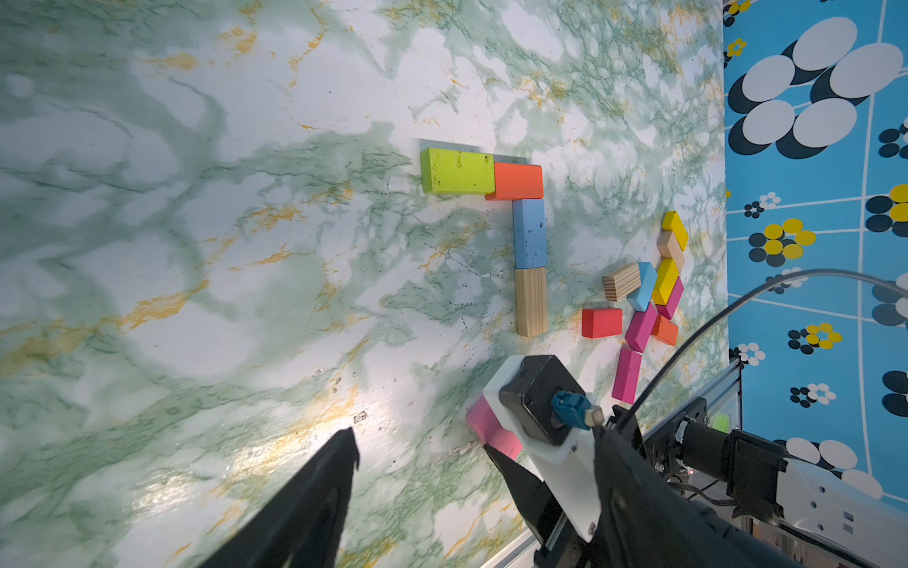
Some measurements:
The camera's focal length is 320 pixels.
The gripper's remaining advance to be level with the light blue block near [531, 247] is 20.9 centimetres.
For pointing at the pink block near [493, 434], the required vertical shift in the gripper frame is down.
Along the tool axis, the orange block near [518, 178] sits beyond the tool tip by 22.4 centimetres.
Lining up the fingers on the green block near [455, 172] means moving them 1.0 centimetres to the left and 3.8 centimetres up.
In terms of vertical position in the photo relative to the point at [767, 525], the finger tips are further up.
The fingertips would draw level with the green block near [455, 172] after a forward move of 18.7 centimetres.
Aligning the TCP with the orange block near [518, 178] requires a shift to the right.
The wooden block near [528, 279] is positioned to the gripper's right.
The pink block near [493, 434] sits 19.1 centimetres from the gripper's fingertips.
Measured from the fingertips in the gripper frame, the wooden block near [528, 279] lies 5.5 centimetres to the right, 5.4 centimetres down and 19.6 centimetres forward.
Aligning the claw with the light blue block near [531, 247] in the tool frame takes 5.9 centimetres to the right and 3.0 centimetres down.
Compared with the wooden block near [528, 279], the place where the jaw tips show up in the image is lower.
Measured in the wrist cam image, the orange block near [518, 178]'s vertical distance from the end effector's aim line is 2.5 centimetres up.
